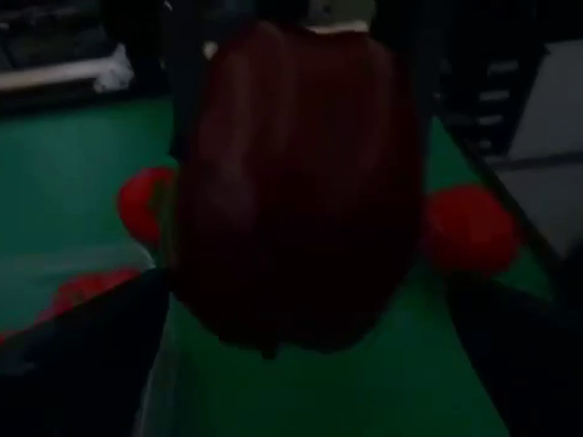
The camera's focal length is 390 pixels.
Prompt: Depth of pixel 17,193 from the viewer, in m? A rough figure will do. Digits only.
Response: 0.43

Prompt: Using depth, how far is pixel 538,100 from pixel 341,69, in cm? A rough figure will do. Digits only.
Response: 222

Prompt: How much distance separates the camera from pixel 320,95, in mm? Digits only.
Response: 89

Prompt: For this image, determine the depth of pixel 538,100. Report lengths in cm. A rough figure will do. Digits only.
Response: 190

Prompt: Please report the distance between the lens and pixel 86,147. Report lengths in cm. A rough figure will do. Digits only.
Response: 49

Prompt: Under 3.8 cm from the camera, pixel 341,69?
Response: No

